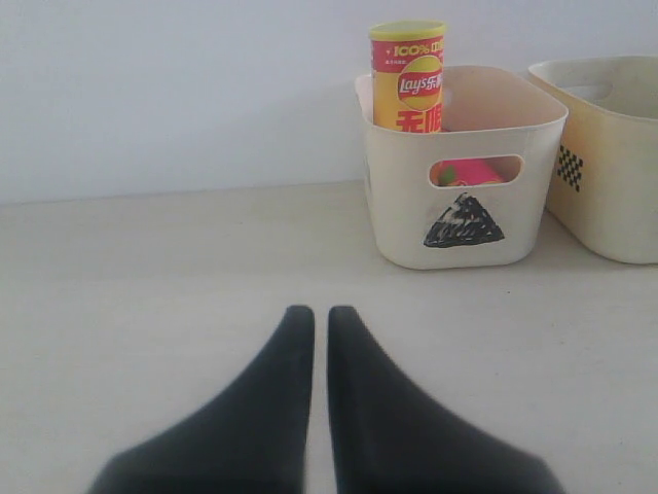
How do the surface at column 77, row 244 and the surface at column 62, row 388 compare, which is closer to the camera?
The surface at column 62, row 388.
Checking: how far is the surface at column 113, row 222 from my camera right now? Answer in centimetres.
63.4 cm.
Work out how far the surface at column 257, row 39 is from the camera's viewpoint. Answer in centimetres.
60.2 cm.
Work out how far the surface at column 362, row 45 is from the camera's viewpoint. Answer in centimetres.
61.0 cm.
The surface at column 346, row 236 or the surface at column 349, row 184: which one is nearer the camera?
The surface at column 346, row 236.
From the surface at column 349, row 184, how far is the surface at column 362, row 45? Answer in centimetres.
18.0 cm.
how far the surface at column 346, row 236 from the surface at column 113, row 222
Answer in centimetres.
29.7 cm.
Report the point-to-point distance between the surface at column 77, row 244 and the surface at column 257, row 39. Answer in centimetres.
31.8 cm.
